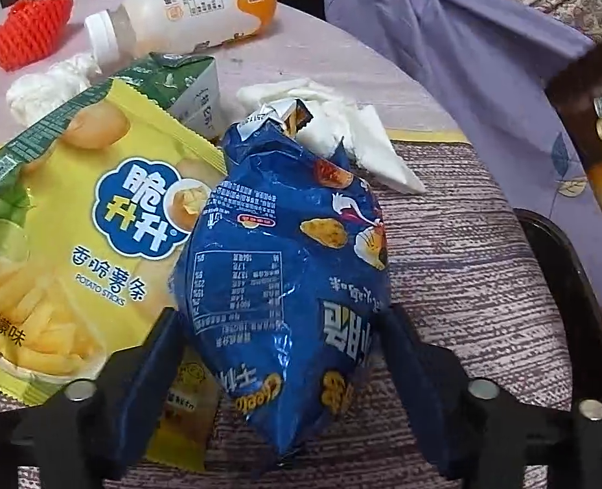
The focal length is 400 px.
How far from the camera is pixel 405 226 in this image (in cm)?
18.3

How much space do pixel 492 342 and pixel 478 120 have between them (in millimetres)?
421

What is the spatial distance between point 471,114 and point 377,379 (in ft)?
1.489

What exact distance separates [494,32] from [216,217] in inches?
18.39

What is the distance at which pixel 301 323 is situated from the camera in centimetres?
9.4

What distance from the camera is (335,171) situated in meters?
0.144

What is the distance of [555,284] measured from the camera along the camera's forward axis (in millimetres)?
397

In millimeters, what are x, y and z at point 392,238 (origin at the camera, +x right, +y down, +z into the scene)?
(41, -2, 178)

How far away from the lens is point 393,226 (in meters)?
0.183

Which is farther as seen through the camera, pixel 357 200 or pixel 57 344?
pixel 357 200

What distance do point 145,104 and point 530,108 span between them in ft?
1.600

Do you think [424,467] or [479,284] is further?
[479,284]

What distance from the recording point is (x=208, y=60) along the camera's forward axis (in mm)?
172

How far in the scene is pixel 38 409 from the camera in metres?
0.065

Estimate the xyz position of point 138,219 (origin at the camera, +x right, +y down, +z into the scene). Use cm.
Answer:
(-5.7, -0.8, 13.2)

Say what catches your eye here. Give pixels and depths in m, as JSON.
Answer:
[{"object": "small yellow sachet", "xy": [179, 405], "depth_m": 0.117}, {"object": "blue snack bag", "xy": [282, 269], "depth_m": 0.105}]

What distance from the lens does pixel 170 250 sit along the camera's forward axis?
5.29 inches

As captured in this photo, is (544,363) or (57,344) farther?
(544,363)
